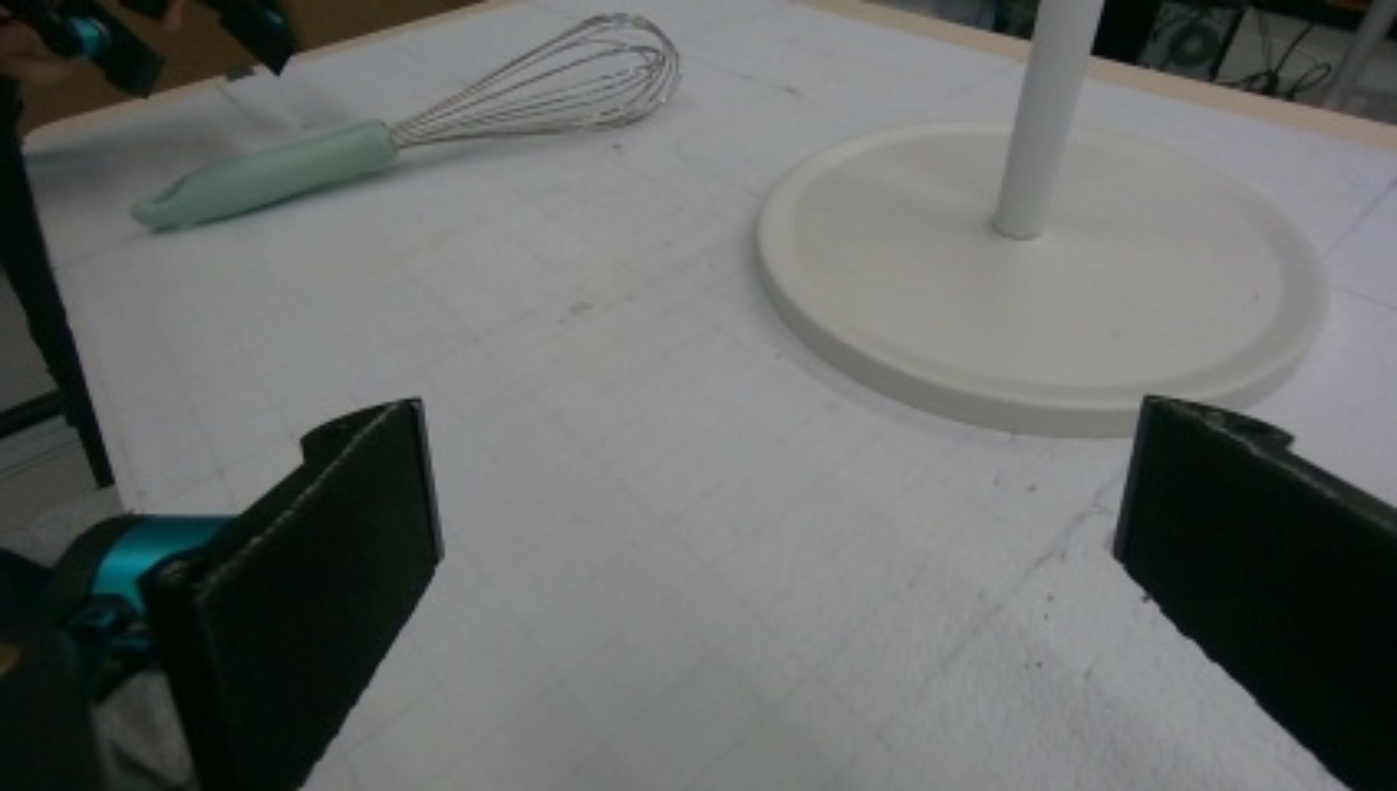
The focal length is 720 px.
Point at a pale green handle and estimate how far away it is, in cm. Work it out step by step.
Pixel: (268, 176)
Endpoints: (133, 214), (393, 143)
Apparent size = sqrt((393 - 133)^2 + (214 - 143)^2) = 270 px
Real size: about 12.9 cm
Distance from the camera = focal length * real size / apparent size = 720 * 12.9 / 270 = 34.4 cm
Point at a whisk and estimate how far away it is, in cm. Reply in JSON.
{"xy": [594, 77], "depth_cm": 46.7}
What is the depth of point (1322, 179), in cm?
31.6
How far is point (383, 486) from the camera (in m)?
0.08
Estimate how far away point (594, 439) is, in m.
0.23
